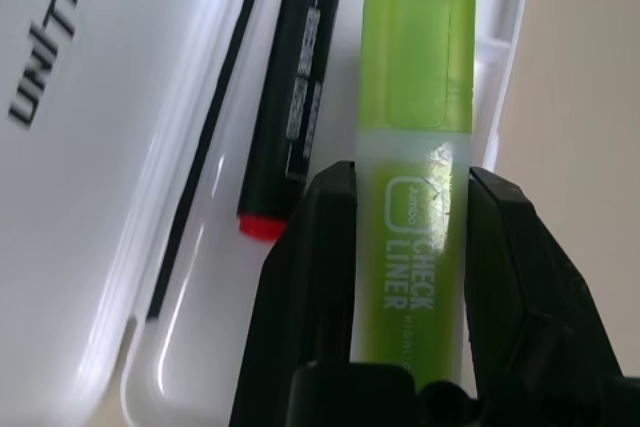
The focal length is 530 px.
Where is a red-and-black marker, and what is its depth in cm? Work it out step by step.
Pixel: (296, 56)
Endpoints: (272, 44), (327, 56)
Apparent size = √((327 - 272)² + (56 - 44)²) = 56 px
Physical size ≈ 1.7 cm
Distance from the camera = focal length · physical size / apparent size = 530 · 1.7 / 56 = 16.1 cm
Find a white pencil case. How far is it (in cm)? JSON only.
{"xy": [64, 176], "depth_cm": 12.4}
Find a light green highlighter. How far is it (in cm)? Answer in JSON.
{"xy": [414, 176], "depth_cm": 10.8}
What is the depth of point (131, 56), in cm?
13.7
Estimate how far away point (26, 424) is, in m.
0.124
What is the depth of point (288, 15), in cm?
16.1
